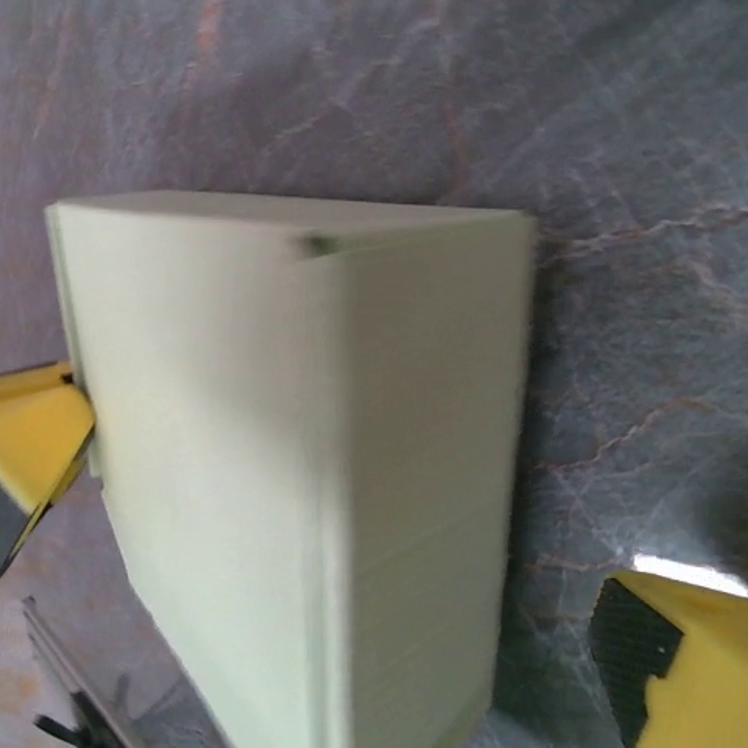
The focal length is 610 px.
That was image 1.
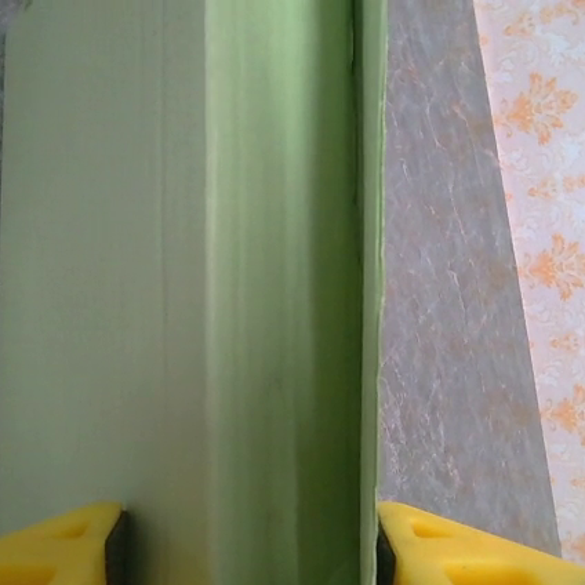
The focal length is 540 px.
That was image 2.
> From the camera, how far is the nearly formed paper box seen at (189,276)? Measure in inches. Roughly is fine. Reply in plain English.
The scene depth at the nearly formed paper box seen at (189,276) is 3 inches.
